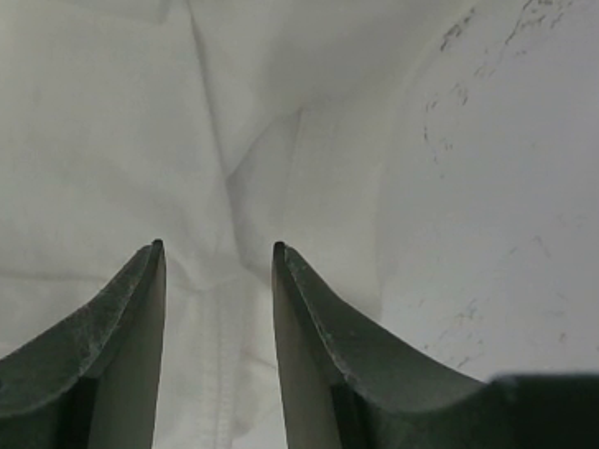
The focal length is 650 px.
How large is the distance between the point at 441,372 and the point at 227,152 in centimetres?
11.7

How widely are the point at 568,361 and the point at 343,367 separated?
7.51 inches

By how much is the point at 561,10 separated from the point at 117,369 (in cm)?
16.9

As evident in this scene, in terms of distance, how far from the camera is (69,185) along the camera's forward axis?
0.179 meters

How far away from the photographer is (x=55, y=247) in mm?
185

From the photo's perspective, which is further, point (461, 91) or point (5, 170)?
point (461, 91)

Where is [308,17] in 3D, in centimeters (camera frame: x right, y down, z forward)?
(0.2, -5.8, 17.6)

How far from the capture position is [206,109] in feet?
0.587

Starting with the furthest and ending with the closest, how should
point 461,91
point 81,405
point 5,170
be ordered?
point 461,91
point 5,170
point 81,405

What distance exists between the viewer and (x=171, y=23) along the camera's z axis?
168 millimetres

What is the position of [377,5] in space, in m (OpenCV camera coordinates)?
(0.022, -0.062, 0.180)

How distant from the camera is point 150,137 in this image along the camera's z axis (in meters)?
0.179

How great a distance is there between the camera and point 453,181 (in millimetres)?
208

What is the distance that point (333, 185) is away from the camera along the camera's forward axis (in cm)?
19.6

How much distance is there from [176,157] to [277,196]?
0.107 feet

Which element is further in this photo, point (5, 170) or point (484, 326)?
point (484, 326)

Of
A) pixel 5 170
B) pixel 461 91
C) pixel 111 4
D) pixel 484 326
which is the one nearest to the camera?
pixel 111 4

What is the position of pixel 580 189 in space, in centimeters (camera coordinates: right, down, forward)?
(9.1, -1.2, 21.9)

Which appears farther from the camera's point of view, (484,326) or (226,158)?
(484,326)

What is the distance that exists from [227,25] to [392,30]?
1.87 inches

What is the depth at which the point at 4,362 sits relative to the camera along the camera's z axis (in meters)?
0.081

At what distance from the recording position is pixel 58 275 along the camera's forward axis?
0.617ft
